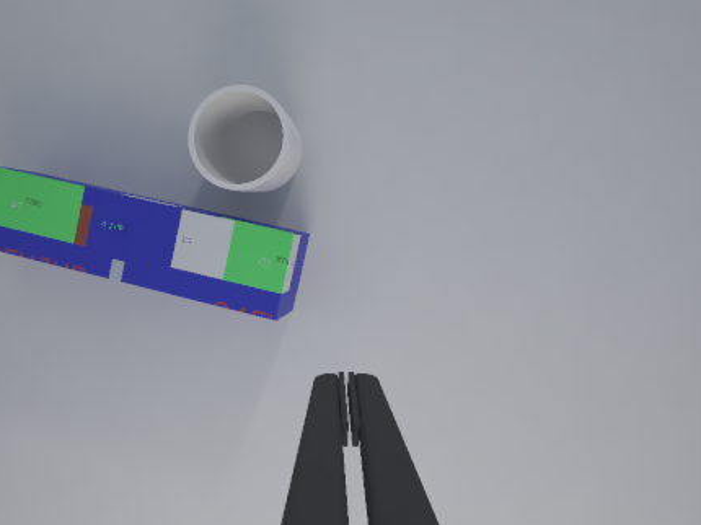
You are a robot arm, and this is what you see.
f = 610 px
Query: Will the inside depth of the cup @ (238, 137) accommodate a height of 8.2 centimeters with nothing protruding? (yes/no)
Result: No.
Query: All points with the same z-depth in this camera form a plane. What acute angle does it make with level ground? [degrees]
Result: 6°.
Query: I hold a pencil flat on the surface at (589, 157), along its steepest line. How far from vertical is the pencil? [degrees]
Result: 90°.
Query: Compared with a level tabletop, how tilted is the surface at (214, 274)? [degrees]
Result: 0°.
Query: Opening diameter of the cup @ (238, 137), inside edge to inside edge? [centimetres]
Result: 5.6 centimeters.
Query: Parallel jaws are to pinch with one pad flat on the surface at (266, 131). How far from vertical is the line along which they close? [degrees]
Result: 0°.
